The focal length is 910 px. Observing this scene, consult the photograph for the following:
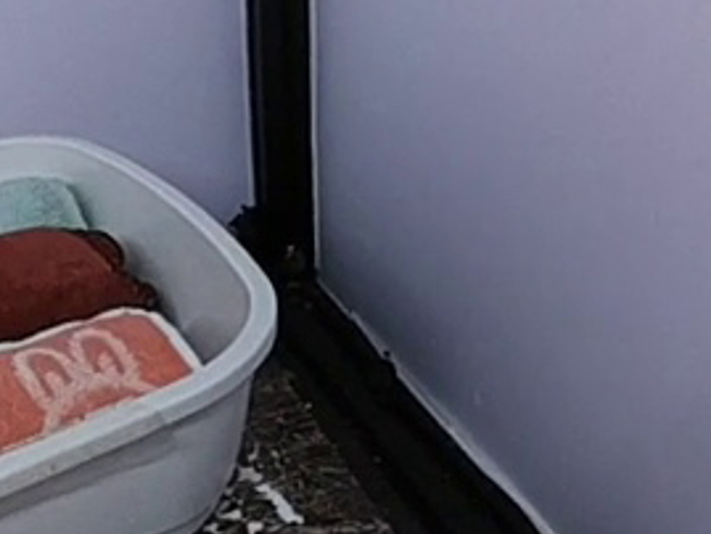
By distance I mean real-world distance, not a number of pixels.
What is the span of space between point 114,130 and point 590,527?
0.346m

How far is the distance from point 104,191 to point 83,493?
0.676 ft

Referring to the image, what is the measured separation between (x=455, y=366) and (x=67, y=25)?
28.3 centimetres

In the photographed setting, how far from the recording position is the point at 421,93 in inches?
15.74

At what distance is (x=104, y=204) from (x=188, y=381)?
0.190 m

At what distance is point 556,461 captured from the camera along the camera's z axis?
0.349m

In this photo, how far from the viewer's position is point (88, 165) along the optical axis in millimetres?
430

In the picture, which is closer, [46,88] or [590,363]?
[590,363]

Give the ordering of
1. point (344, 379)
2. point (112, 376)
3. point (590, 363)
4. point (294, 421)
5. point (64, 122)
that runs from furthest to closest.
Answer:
1. point (64, 122)
2. point (344, 379)
3. point (294, 421)
4. point (590, 363)
5. point (112, 376)

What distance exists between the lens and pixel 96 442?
0.230 m

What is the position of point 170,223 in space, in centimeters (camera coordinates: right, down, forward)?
(-7.7, -1.8, 37.0)

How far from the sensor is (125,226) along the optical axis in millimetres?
403

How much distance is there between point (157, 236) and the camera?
0.378m

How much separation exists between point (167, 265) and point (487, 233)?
0.435 ft

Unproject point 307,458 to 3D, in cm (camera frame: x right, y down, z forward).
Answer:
(-1.9, 7.4, 34.5)

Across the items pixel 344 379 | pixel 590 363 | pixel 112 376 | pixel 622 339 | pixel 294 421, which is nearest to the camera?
pixel 112 376

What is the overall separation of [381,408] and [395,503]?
101mm

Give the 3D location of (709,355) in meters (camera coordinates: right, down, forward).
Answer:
(0.108, 0.027, 0.260)

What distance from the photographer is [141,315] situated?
0.982ft

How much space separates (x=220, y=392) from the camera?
0.833 ft

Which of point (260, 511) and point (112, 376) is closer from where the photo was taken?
point (112, 376)

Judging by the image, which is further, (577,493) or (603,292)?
(577,493)

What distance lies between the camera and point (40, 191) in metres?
0.419
